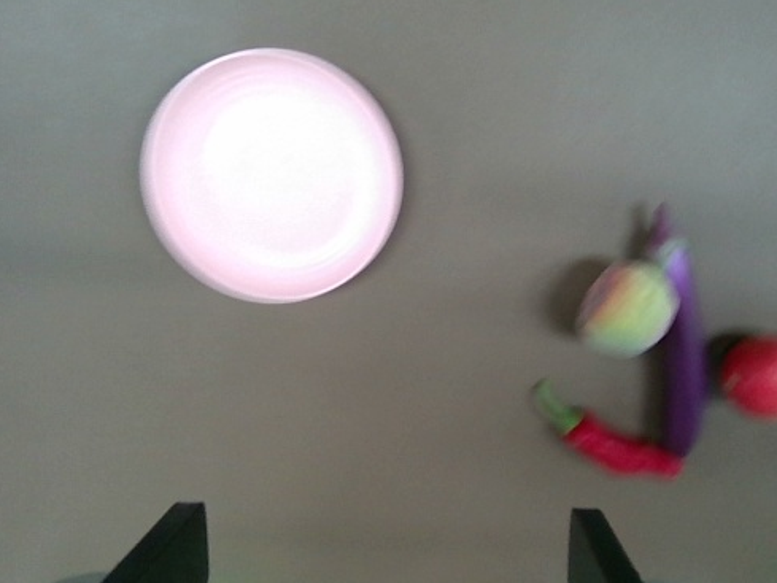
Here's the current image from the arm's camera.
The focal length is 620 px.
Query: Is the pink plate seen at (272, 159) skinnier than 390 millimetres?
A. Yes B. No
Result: A. Yes
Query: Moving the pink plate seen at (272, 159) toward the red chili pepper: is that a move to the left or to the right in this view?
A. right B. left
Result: A. right
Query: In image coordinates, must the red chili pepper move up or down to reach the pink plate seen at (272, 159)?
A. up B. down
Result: A. up
